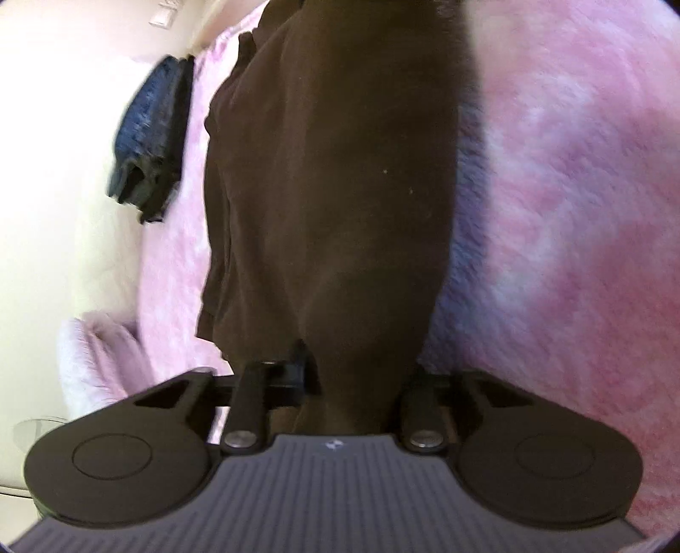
<question>How far does the camera sit from the pink blanket @ 574,213? Use a full sentence.</question>
<answer>The pink blanket @ 574,213 appears at a camera distance of 9.4 centimetres.</answer>
<question>How far does the camera sit from the point at 550,337? Use a full sentence.</question>
<answer>The point at 550,337 appears at a camera distance of 10.1 centimetres.</answer>
<question>How far does the camera sit from the point at 100,316? Use a full sentence.</question>
<answer>The point at 100,316 appears at a camera distance of 87.0 centimetres.</answer>
<question>How far does the camera sit from the point at 203,32? Use a full sentence.</question>
<answer>The point at 203,32 appears at a camera distance of 64.0 centimetres.</answer>
<question>How far does the camera sit from the point at 363,6? Use a full sentence.</question>
<answer>The point at 363,6 appears at a camera distance of 8.8 centimetres.</answer>
